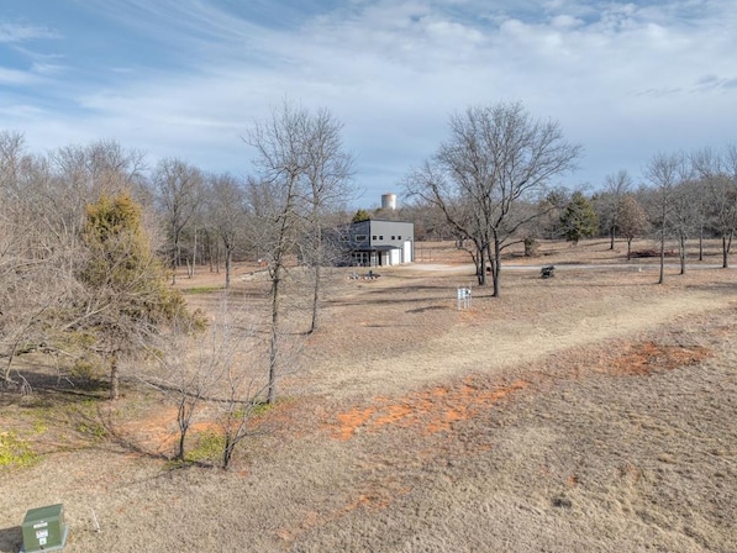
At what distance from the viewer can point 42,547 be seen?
669 cm

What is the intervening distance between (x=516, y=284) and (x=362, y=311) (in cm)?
1172

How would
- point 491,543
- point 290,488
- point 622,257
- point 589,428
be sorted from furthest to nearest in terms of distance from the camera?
point 622,257 → point 589,428 → point 290,488 → point 491,543

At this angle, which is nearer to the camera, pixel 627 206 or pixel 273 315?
pixel 273 315

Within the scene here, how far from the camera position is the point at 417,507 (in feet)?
24.9

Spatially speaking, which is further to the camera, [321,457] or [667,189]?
[667,189]

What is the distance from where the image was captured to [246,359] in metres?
16.6

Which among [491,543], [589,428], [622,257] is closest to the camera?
[491,543]

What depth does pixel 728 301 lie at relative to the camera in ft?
70.3

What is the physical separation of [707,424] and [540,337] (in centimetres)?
838

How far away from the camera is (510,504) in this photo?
7.61 m

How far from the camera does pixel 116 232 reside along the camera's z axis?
1240 centimetres

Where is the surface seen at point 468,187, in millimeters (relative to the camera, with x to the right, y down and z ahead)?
(5840, -5225, 27709)

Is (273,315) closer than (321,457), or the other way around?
(321,457)

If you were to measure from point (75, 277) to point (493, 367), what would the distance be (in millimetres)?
12081

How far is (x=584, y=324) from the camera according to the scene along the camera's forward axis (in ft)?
64.4

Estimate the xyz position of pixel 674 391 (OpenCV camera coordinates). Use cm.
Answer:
(755, 285, 1179)

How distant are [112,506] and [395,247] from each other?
1886 inches

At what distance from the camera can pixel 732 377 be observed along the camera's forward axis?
1233 centimetres

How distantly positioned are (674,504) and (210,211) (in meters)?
50.7

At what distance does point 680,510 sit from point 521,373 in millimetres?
7021

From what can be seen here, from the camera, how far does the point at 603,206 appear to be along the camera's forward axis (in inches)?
2366

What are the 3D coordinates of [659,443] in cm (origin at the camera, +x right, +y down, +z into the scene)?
(564, 324, 927)
